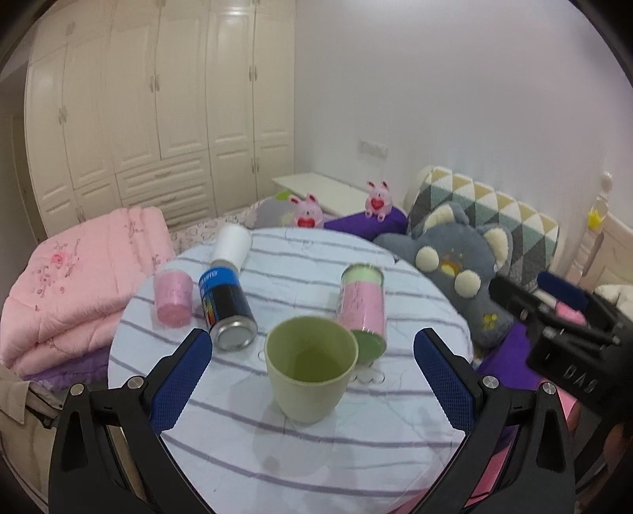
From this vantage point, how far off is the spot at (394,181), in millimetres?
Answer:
1328
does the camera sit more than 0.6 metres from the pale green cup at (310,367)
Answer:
No.
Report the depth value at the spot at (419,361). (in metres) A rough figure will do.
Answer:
0.10
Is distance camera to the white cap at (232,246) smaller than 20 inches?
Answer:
Yes.
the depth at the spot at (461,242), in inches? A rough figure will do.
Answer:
29
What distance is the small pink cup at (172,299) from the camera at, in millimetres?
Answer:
300
